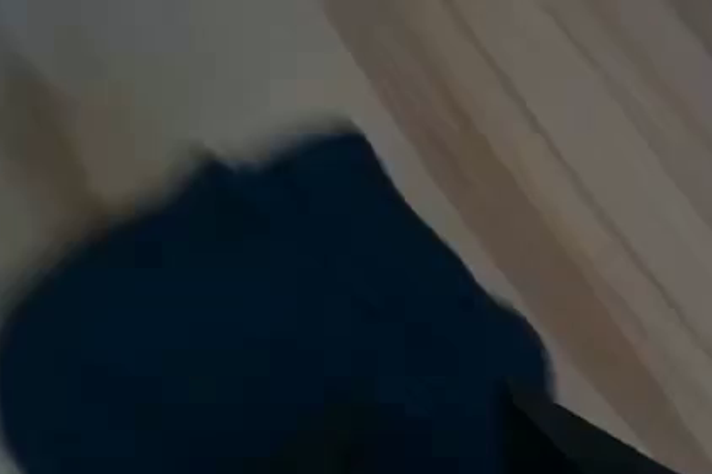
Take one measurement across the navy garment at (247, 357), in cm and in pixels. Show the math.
Physical span ≈ 17.6 cm
Edge pixels: (0, 336), (548, 384)
Span in the image = √((548 − 0)² + (384 − 336)²) = 550 px
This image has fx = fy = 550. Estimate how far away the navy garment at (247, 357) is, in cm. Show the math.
Depth = focal length × physical span ÷ span in the image = 550 × 17.6 ÷ 550 = 17.6 cm
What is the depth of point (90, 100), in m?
0.199
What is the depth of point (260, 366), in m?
0.171
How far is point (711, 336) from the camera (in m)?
0.201
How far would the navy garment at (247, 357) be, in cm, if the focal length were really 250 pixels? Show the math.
Depth = focal length × physical span ÷ span in the image = 250 × 17.6 ÷ 550 = 8.0 cm
